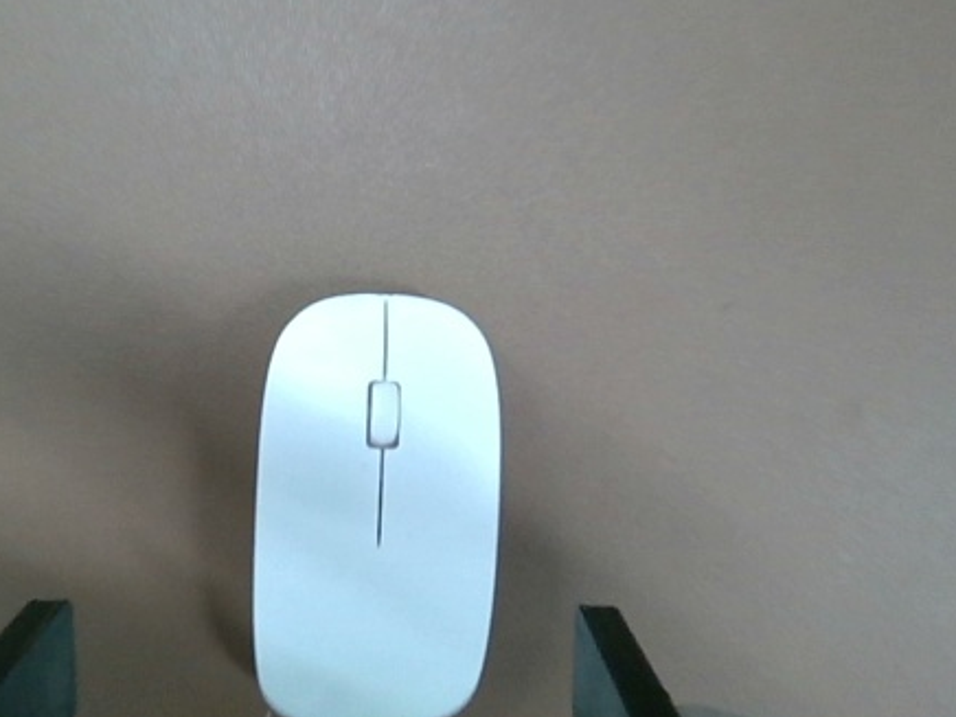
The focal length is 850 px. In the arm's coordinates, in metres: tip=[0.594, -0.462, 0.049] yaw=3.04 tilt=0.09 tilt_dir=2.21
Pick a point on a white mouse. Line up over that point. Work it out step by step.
White mouse: at (378, 511)
Where the gripper would land: (326, 538)
Gap right in the picture ≈ 0.013 m
Gap up in the picture ≈ 0.006 m
Picture right, in the arm's axes = (cos(yaw), sin(yaw)) = (cos(3.04), sin(3.04)) = (-0.995, 0.101)
Picture up, in the arm's axes = (-sin(yaw), cos(yaw)) = (-0.101, -0.995)
Move = gap right * picture right + gap up * picture up = 0.013 * (-0.995, 0.101) + 0.006 * (-0.101, -0.995) = (-0.014, -0.005) m
New position = tip + move = (0.594, -0.462) + (-0.014, -0.005) = (0.580, -0.467) m
Length of the move = sqrt((-0.014)^2 + (-0.005)^2) = 0.015 m
Already lined up (within 0.02 m)? 0.015 < 0.02, so yes
